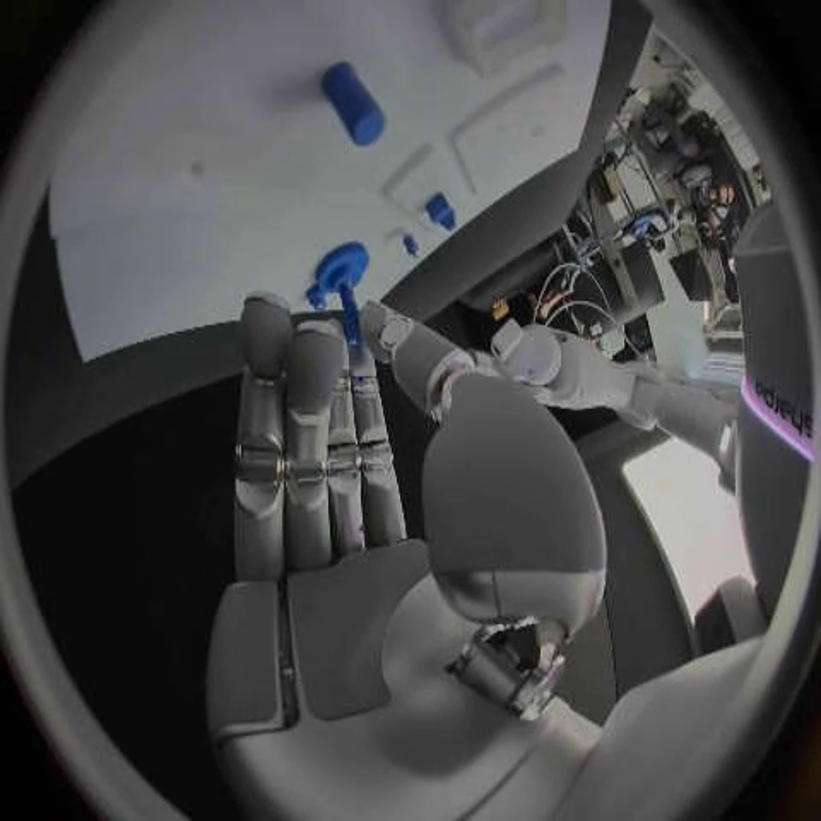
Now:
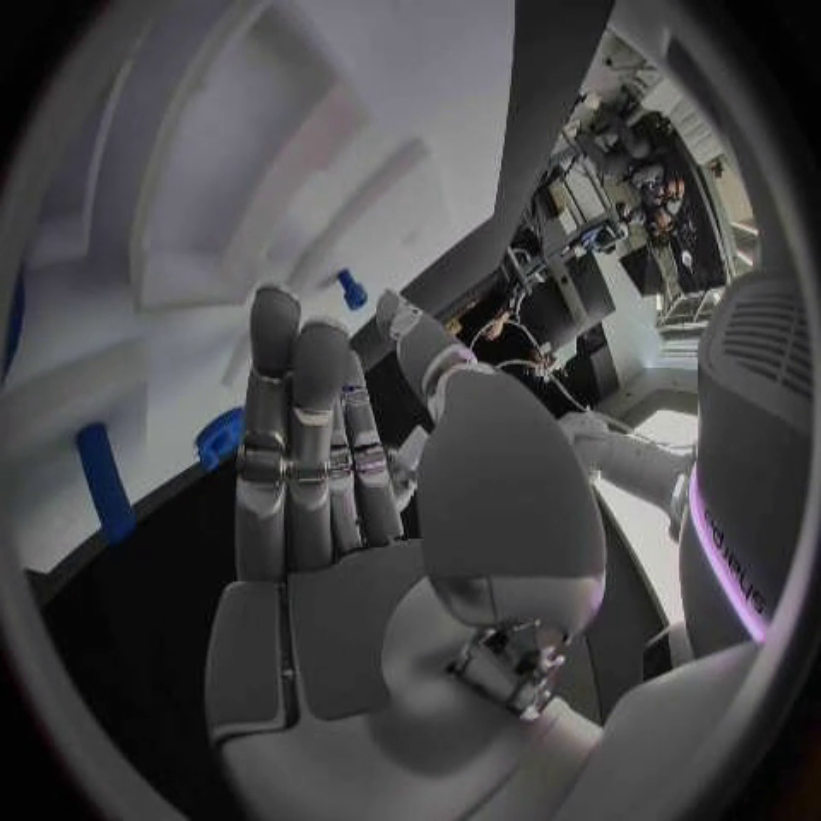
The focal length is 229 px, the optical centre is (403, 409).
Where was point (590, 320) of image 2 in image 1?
[642, 307]
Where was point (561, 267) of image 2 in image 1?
[614, 250]
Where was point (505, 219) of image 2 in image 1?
[581, 162]
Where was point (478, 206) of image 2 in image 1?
[570, 133]
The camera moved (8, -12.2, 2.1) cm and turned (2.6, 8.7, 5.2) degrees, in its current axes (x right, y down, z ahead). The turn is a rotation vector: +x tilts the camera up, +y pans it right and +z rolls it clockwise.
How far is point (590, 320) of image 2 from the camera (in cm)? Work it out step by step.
In image 1: (642, 307)
Lens distortion: too large to triangulate
Estimated depth ≈ 98.9 cm
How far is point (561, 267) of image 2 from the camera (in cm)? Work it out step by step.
In image 1: (614, 250)
Lens distortion: too large to triangulate
Estimated depth ≈ 96.2 cm
